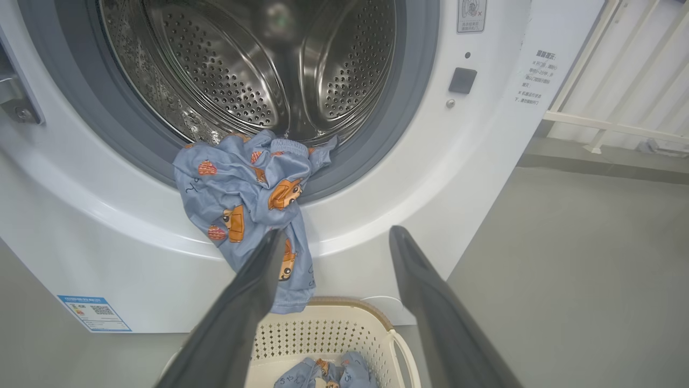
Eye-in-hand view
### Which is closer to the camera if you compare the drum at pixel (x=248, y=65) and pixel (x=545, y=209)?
the drum at pixel (x=248, y=65)

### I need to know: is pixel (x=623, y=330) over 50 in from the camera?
no

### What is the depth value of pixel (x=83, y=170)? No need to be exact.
0.25 m

